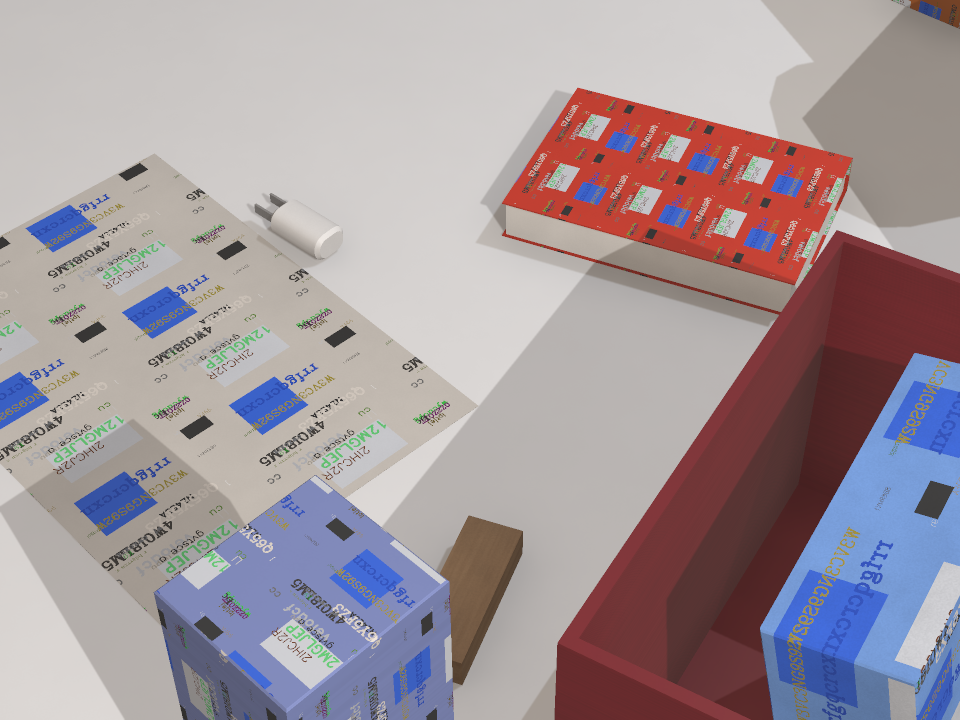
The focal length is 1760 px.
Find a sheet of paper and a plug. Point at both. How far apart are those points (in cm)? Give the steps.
Sheet of paper: pixel (187, 376), depth ~ 96.8 cm
Plug: pixel (303, 227), depth ~ 102.7 cm
Gap in the image plane ~ 10.4 cm
Depth gap = 102.7 - 96.8 = 5.9 cm
Total distance = sqrt(gap in the image plane**2 + depth gap**2) = sqrt(10.4**2 + 5.9**2) = 12.0 cm
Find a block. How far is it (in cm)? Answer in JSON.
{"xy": [478, 584], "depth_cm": 84.5}
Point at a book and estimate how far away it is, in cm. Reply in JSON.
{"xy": [678, 199], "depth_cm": 102.9}
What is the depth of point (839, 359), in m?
0.83
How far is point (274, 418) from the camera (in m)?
0.95
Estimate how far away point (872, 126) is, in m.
1.12
